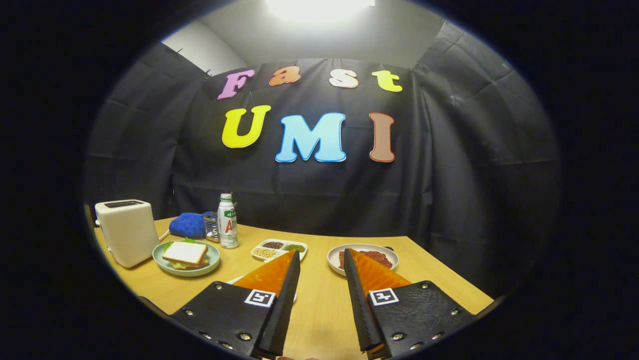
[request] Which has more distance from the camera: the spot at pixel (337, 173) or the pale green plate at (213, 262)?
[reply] Of the pale green plate at (213, 262) and the spot at pixel (337, 173), the one sitting further away is the spot at pixel (337, 173).
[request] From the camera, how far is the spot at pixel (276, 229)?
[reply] Relative to the camera, the spot at pixel (276, 229) sits at a depth of 78.1 cm.
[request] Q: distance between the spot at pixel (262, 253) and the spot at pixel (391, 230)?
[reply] In the real scene, the spot at pixel (262, 253) and the spot at pixel (391, 230) are separated by 62.4 cm, point to point.
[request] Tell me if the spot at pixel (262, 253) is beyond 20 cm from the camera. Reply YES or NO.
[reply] YES
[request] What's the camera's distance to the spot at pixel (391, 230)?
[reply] The estimated depth of the spot at pixel (391, 230) from the camera is 75.6 cm.
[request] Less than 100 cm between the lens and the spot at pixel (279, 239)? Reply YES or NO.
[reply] YES
